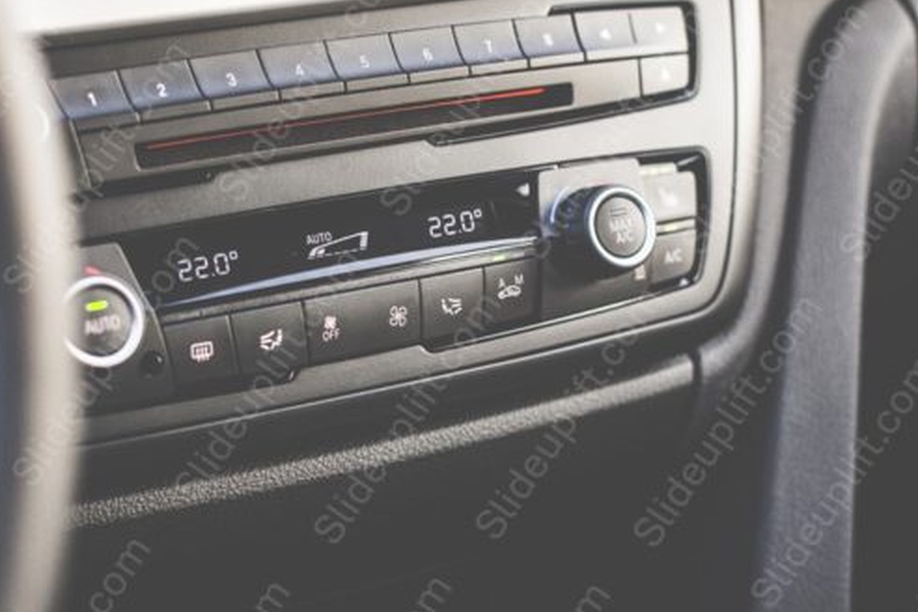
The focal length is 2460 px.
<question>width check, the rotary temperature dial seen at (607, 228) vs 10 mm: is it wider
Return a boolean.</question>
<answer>true</answer>
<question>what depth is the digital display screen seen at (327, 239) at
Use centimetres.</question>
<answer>71 cm.</answer>
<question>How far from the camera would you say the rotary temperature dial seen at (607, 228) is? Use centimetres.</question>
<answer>The depth is 74 cm.</answer>
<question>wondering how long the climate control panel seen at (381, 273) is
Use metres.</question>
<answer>About 0.19 m.</answer>
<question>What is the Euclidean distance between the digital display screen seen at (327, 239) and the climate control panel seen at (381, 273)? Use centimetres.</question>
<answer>Straight line: 2 cm.</answer>
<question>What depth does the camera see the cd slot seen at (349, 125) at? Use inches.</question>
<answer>Maybe 28 in.</answer>
